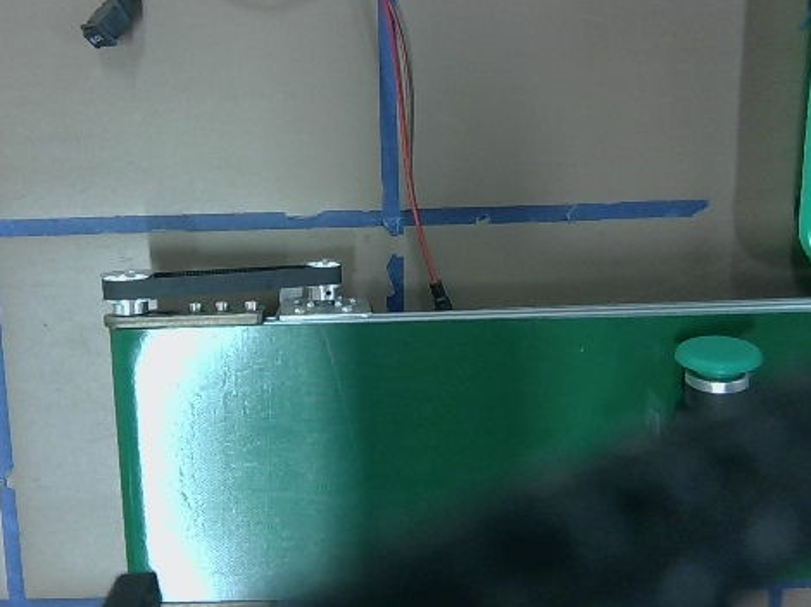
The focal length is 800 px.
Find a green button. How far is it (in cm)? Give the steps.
Position in the image: (716, 357)
Edges: (677, 358), (761, 358)
Size in the image = 761 − 677 = 84 px
Real size ≈ 4.0 cm
Depth = focal length × real size / size in the image = 800 × 4.0 / 84 = 38.1 cm
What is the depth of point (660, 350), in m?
0.407
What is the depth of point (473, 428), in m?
0.415
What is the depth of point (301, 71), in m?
0.459
